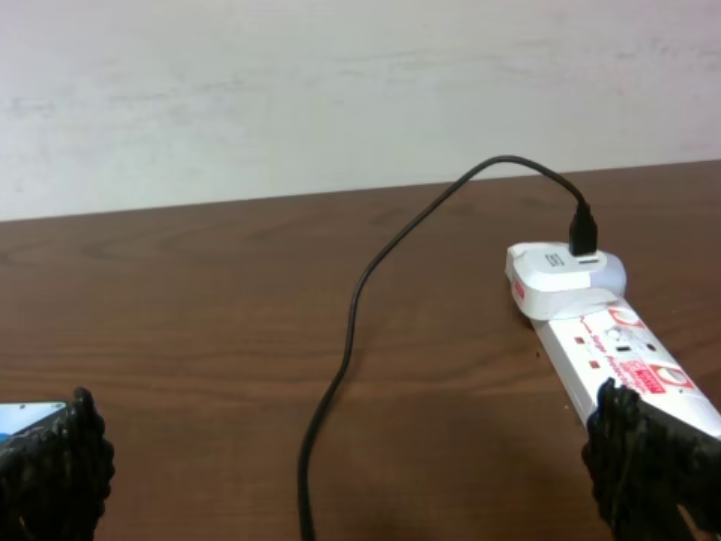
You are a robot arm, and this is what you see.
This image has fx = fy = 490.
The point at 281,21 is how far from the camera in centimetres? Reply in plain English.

The point at 281,21 appears at a camera distance of 52.5cm.

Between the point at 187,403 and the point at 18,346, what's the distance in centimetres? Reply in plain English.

In the real scene, the point at 187,403 and the point at 18,346 are separated by 19.4cm, point to point.

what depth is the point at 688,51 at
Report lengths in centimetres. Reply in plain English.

The estimated depth of the point at 688,51 from the camera is 54.9cm.

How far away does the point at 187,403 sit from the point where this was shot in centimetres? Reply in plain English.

The point at 187,403 is at a depth of 34.1cm.

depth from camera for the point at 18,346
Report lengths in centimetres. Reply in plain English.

The point at 18,346 has a depth from the camera of 41.3cm.

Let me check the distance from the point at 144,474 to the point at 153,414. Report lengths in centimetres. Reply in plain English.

The point at 144,474 and the point at 153,414 are 5.0cm apart.

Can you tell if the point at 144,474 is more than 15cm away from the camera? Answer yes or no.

yes

